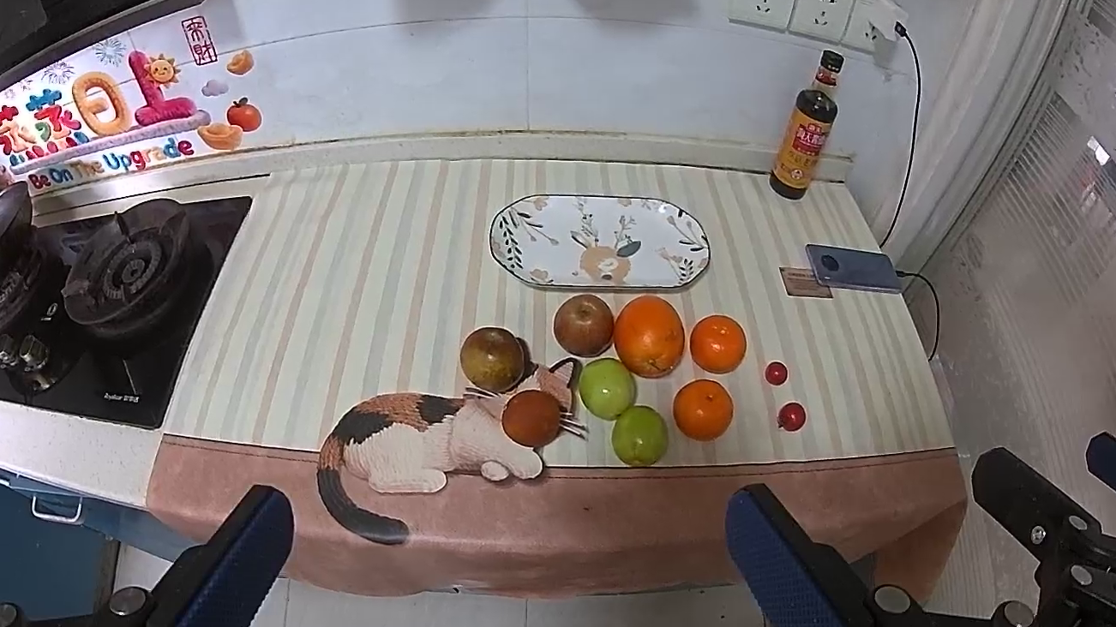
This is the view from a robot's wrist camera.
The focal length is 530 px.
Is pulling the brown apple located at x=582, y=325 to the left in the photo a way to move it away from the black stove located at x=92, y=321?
no
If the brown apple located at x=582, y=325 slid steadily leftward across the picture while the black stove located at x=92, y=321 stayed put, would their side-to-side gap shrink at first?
yes
